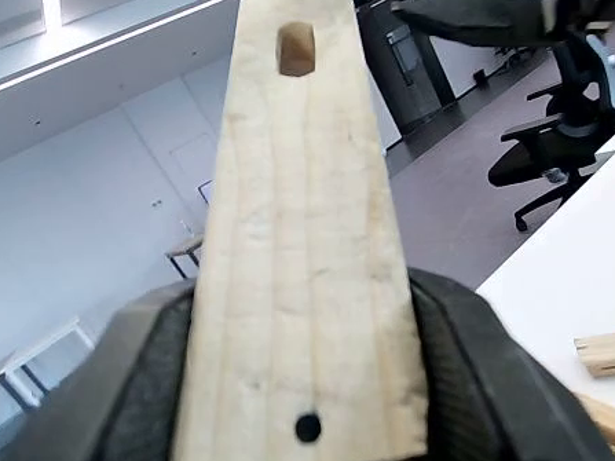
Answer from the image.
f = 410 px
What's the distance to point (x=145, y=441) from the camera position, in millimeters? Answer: 56 millimeters
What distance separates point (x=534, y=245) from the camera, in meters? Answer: 0.704 meters
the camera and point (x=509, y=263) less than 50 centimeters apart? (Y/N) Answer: N
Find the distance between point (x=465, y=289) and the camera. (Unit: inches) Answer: 2.8 inches
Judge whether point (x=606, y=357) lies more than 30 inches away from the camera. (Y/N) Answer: N
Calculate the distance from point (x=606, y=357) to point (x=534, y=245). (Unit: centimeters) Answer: 30.9 centimeters
